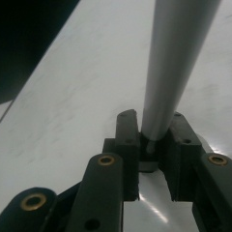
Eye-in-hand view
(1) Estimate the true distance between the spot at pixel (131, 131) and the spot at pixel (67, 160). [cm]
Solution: 8.4 centimetres.
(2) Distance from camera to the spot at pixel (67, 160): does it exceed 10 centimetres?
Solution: Yes.
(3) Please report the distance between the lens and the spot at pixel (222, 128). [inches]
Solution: 4.0 inches.
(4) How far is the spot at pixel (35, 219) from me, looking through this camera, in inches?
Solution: 2.0 inches.
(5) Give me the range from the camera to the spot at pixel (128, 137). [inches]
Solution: 3.2 inches.
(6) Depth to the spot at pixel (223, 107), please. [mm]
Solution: 105 millimetres.
